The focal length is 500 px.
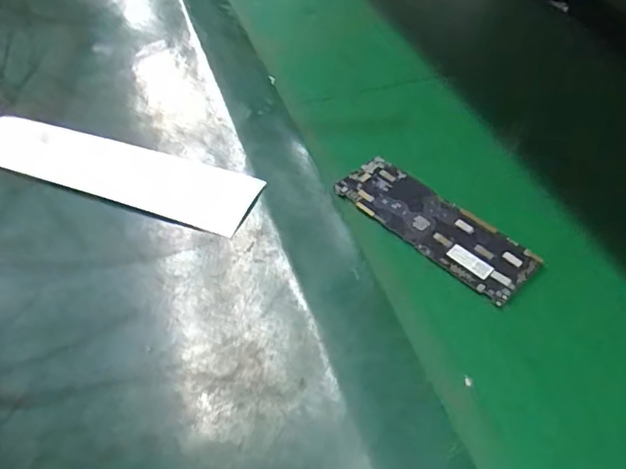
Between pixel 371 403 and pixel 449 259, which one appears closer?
pixel 371 403

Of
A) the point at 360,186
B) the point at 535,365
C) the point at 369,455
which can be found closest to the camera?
the point at 369,455

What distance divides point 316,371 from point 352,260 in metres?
0.067

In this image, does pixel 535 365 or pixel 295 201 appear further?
pixel 295 201

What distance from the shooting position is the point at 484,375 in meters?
0.237

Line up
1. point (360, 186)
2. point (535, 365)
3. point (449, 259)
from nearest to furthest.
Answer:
point (535, 365)
point (449, 259)
point (360, 186)

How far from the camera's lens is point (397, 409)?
0.223 metres

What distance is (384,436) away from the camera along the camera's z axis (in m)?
0.217

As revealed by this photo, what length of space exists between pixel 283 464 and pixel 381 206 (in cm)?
15.9

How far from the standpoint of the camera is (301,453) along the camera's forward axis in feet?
0.709

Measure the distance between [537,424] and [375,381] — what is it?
0.244 ft

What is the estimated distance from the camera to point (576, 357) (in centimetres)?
23.7

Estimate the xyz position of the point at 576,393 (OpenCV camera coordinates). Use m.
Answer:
(0.122, 0.074, 0.227)

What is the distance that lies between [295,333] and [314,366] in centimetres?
2.1

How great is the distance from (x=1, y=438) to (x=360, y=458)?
0.511 ft

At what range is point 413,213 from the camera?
0.305m

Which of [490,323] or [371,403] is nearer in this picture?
[371,403]

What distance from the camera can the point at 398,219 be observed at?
0.994 feet

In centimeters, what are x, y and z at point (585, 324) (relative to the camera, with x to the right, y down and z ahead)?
(13.6, 4.5, 24.6)

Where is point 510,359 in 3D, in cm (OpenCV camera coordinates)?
(9.6, 6.1, 24.1)

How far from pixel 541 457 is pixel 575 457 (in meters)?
0.014

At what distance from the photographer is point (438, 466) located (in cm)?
20.6

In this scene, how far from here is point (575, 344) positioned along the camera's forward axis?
24.0 centimetres
